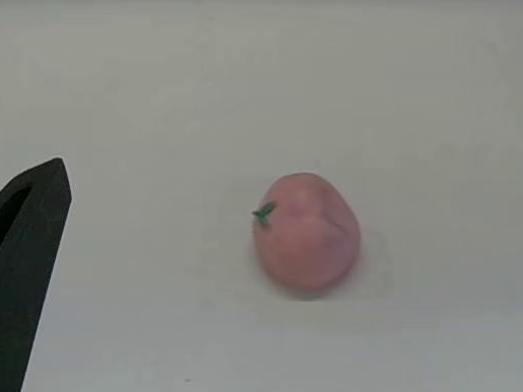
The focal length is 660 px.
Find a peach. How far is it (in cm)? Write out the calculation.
Pixel: (308, 231)
Endpoints: (270, 188), (339, 284)
Size in the image = sqrt((339 - 270)^2 + (284 - 188)^2) = 118 px
Real size ≈ 8.3 cm
Distance from the camera = focal length * real size / size in the image = 660 * 8.3 / 118 = 46.4 cm
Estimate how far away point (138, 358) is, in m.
0.427
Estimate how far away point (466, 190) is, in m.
0.543
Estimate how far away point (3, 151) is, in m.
0.589
